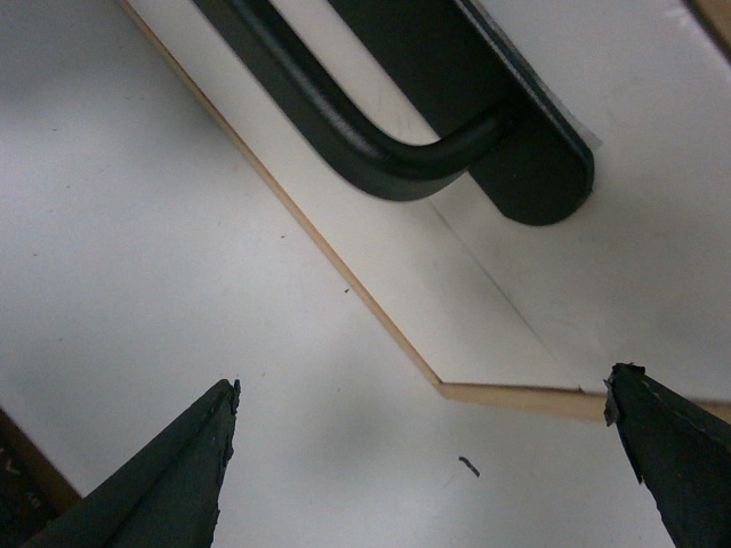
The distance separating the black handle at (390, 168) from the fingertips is 0.047 meters.
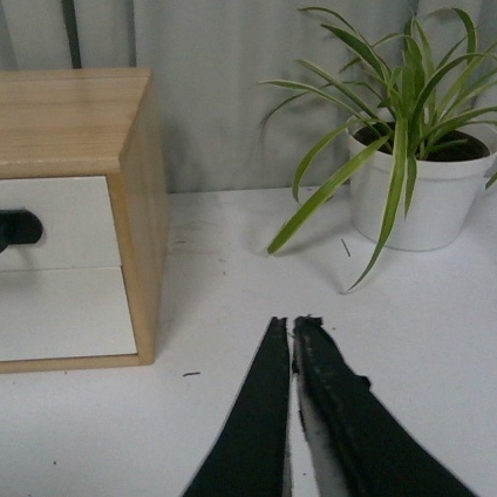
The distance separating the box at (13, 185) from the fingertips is 0.278 meters.
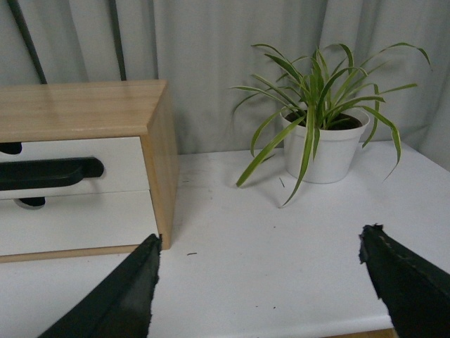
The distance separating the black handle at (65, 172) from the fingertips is 0.305 meters.
